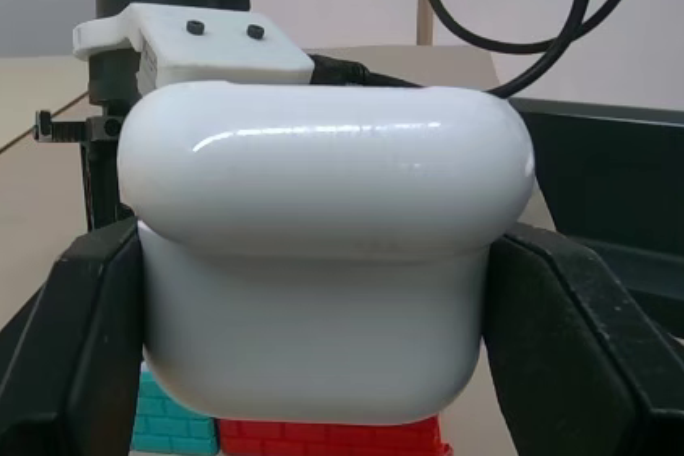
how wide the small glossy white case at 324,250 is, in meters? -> 0.048 meters.
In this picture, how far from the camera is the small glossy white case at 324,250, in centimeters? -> 8.1 centimeters.
